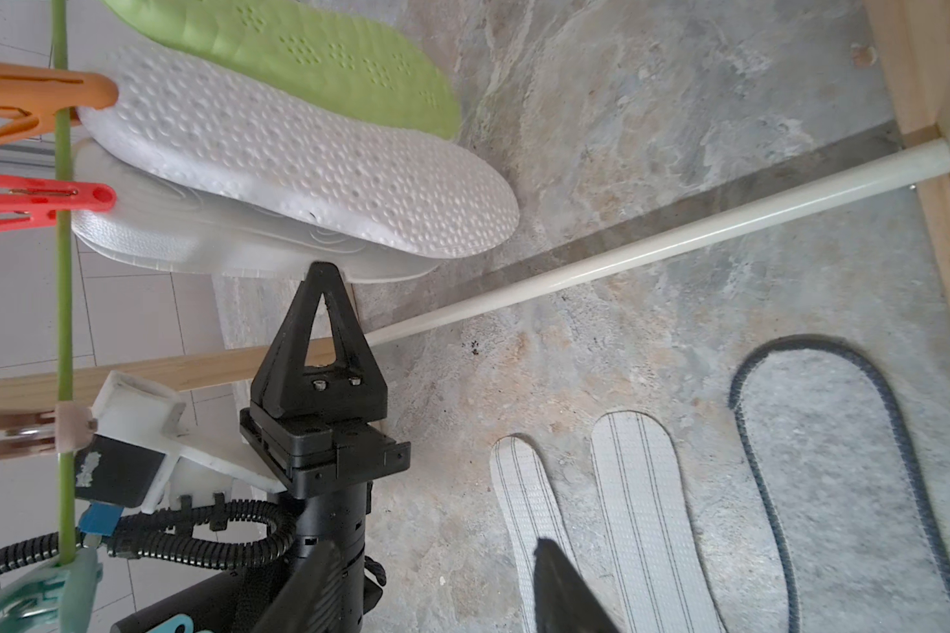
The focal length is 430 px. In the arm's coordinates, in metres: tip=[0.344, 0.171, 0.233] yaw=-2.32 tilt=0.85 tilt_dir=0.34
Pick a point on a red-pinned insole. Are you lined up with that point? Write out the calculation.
Red-pinned insole: at (175, 236)
Going straight down, the gripper lands at: (703, 375)
Gap right in the picture ≈ -0.145 m
Gap up in the picture ≈ 0.070 m
Picture right, in the arm's axes = (cos(yaw), sin(yaw)) = (cos(-2.32), sin(-2.32)) = (-0.681, -0.732)
Picture up, in the arm's axes = (-sin(yaw), cos(yaw)) = (0.732, -0.681)
Move = gap right × picture right + gap up × picture up = -0.145 × (-0.681, -0.732) + 0.070 × (0.732, -0.681) = (0.150, 0.058) m
New position = tip + move = (0.344, 0.171) + (0.150, 0.058) = (0.494, 0.229) m
Distance to move = √(0.150² + 0.058²) = 0.161 m
Lined up (within 0.02 m)? 0.161 ≥ 0.02, so no
